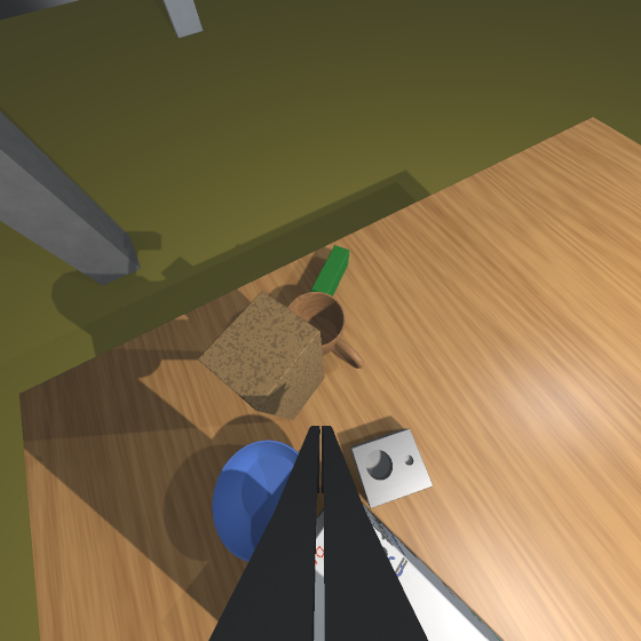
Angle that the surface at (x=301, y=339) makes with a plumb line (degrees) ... 89
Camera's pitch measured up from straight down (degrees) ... 23
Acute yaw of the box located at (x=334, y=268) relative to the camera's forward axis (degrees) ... 29
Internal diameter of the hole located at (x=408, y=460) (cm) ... 1
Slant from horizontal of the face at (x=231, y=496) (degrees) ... 59
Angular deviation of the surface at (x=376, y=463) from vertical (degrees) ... 90
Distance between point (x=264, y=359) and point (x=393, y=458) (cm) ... 20
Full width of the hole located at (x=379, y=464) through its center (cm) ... 3
